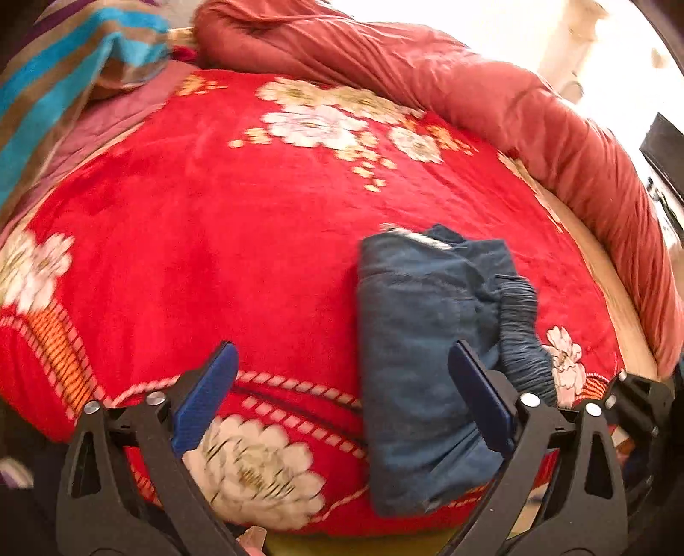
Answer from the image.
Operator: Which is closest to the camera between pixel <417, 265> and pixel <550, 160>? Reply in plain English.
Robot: Pixel <417, 265> sits closer.
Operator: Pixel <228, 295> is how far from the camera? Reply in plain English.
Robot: It's about 7.0 inches away.
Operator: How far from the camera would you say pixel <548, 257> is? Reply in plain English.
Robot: I'd say 13.0 inches.
